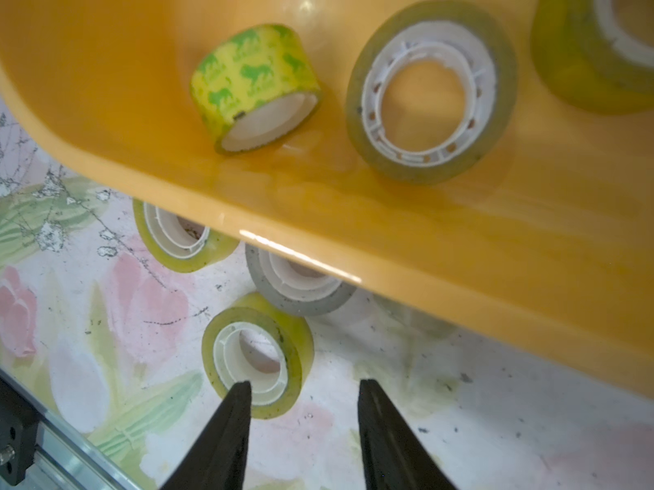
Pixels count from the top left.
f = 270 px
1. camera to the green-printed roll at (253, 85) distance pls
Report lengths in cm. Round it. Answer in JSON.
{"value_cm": 7}
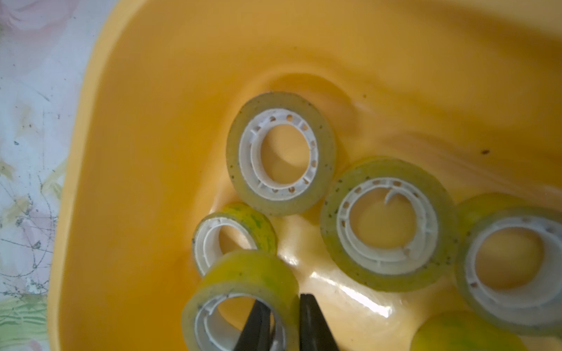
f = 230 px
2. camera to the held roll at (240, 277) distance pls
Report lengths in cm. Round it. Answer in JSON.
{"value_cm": 8}
